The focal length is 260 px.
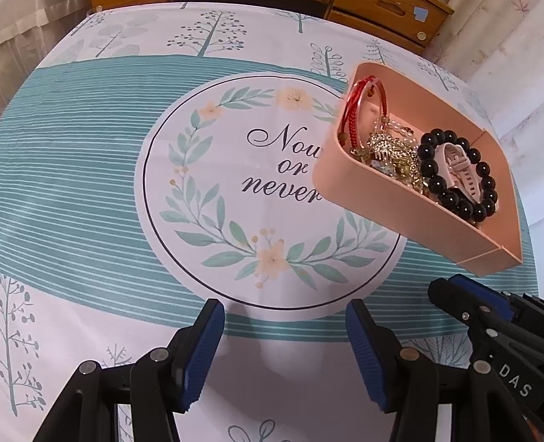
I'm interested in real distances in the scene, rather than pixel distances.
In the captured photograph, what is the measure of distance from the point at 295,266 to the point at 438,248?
4.77 inches

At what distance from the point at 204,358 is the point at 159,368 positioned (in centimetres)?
1.9

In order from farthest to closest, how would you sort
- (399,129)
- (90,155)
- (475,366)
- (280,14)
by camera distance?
(280,14) > (399,129) > (90,155) > (475,366)

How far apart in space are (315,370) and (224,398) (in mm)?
59

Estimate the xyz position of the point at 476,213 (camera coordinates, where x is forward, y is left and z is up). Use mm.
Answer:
(170, -171, 9)

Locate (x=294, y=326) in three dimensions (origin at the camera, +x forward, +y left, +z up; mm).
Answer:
(150, -13, -64)

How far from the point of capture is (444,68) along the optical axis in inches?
22.99

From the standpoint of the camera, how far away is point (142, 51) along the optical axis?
0.730 feet

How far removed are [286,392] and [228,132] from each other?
18.8 cm

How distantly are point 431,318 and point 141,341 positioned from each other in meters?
0.205

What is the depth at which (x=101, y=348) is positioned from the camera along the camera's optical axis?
0.403ft

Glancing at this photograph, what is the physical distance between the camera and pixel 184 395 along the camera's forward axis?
6.2cm

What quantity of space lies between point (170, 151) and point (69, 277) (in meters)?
0.116

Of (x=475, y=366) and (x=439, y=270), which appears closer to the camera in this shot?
(x=475, y=366)

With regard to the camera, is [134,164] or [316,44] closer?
[134,164]

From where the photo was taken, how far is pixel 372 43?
0.308 m

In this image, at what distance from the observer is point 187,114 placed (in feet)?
0.641

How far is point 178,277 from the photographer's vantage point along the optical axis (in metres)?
0.149

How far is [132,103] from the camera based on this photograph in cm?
19.3

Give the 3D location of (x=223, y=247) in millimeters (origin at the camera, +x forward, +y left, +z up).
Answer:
(161, 30, -16)

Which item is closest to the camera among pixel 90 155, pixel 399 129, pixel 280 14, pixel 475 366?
pixel 475 366

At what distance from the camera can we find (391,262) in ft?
0.579

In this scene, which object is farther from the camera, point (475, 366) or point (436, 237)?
point (436, 237)
